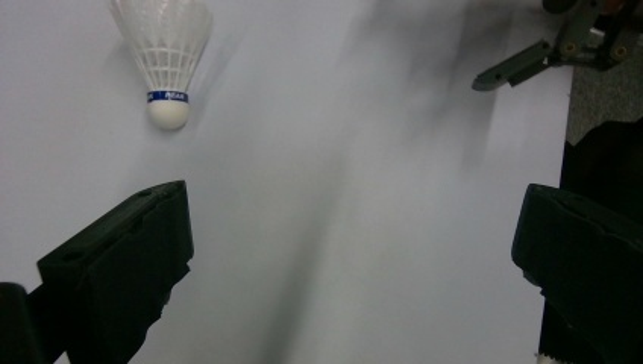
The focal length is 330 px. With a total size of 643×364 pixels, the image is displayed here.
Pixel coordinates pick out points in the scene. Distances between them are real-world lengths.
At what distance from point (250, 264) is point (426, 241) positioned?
0.399ft

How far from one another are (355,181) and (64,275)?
0.636 ft

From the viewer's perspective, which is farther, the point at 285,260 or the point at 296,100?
the point at 296,100

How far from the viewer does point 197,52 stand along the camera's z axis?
0.738ft

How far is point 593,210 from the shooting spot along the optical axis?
0.07 m

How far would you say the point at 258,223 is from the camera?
0.22 meters

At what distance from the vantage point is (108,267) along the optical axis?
6.1cm

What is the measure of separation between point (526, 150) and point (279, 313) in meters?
0.22

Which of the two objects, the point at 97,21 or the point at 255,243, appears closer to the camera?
the point at 255,243

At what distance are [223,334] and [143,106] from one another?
166mm

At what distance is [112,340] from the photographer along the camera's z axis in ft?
0.20

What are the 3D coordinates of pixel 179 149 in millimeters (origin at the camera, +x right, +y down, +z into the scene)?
(-99, -23, 229)

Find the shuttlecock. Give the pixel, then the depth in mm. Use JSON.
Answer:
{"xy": [167, 58], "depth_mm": 208}

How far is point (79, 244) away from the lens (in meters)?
0.06

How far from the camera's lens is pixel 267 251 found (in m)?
0.22

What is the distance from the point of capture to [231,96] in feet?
0.80

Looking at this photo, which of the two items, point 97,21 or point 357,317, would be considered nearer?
point 357,317

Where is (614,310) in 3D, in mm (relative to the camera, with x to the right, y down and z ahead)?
(58, 25, 64)
